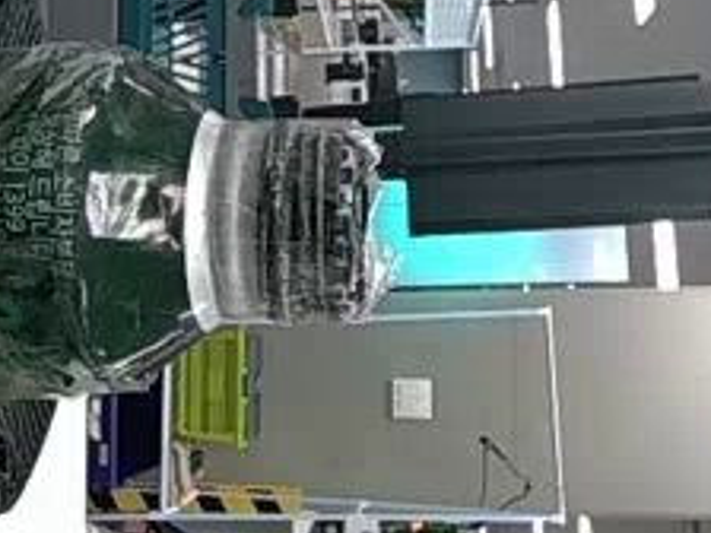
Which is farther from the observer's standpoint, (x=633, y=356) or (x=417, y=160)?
(x=633, y=356)

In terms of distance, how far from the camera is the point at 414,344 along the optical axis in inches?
88.52

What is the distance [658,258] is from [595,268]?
6.023ft

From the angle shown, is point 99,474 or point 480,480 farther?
point 480,480

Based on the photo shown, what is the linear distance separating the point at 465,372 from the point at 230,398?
29.31 inches

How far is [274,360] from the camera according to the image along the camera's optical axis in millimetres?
2288

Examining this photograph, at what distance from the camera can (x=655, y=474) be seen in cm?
214.7

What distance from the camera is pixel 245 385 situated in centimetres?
202.9

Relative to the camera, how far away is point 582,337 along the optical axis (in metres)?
2.197

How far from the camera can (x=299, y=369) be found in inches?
89.59

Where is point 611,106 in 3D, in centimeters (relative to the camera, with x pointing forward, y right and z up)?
(155.2, 56.7, 35.9)

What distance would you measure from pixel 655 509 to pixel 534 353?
0.560 m

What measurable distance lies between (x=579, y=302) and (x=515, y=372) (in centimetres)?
29.5

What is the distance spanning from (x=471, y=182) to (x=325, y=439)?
106.8cm

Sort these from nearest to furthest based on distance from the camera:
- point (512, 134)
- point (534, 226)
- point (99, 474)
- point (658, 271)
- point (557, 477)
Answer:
point (512, 134)
point (534, 226)
point (99, 474)
point (557, 477)
point (658, 271)

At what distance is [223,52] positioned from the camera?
597mm

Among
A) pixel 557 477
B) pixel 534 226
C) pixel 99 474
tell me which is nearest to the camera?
pixel 534 226

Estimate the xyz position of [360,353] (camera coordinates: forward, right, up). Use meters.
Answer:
(2.261, 0.011, -0.280)

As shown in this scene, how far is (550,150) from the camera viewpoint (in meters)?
1.520

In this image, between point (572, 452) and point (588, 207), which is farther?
point (572, 452)

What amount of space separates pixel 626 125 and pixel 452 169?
382 mm

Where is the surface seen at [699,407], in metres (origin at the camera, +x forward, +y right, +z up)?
(2.153, 1.027, -0.420)

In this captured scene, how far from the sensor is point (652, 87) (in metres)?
1.596
